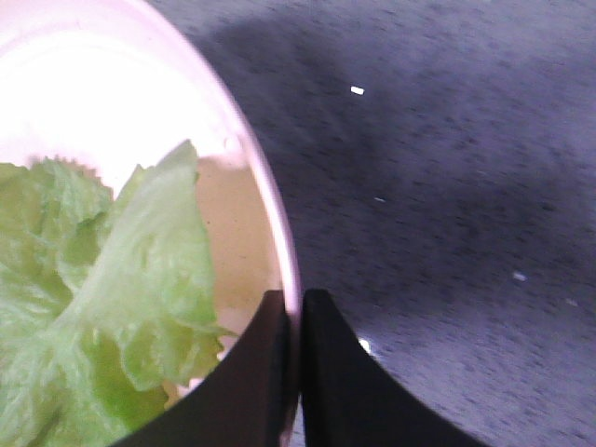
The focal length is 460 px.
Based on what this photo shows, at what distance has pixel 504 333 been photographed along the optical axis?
0.702ft

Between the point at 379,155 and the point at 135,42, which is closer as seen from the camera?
the point at 135,42

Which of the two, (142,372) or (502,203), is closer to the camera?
(142,372)

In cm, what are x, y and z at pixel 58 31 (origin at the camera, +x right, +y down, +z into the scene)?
(-8.3, -6.2, 16.2)

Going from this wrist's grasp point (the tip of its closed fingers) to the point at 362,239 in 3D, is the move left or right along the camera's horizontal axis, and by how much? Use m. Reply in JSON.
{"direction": "right", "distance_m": 0.032}

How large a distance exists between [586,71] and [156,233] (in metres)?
0.204

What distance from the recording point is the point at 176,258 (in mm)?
118

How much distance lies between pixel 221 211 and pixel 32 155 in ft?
0.282

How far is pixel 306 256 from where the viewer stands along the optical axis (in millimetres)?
236

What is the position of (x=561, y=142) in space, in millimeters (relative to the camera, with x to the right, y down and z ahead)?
(119, -30, 211)

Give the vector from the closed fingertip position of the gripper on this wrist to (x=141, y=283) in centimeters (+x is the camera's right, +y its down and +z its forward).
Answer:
(-4.2, -1.0, 0.4)

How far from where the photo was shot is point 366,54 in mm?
238

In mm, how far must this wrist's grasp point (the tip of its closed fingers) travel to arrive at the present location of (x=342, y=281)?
114

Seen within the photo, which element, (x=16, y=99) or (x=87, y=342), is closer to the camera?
(x=87, y=342)

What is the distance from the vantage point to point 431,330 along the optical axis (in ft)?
0.723

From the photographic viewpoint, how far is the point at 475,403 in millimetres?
215

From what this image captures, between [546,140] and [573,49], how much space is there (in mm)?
45

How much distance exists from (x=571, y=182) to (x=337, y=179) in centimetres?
10.6

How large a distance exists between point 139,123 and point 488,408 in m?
0.194

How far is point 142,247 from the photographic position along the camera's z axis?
0.127 meters

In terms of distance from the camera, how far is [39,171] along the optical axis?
0.176 metres

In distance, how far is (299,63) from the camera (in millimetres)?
247

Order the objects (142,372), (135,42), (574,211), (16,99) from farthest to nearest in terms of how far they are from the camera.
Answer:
(574,211), (16,99), (135,42), (142,372)

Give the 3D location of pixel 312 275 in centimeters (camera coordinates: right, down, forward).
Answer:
(0.8, 3.4, 23.5)

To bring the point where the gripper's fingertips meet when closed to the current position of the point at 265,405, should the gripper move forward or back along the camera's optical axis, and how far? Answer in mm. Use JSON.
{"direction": "back", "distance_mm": 52}

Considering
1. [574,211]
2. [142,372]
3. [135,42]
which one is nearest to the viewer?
[142,372]

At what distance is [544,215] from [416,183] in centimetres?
5.7
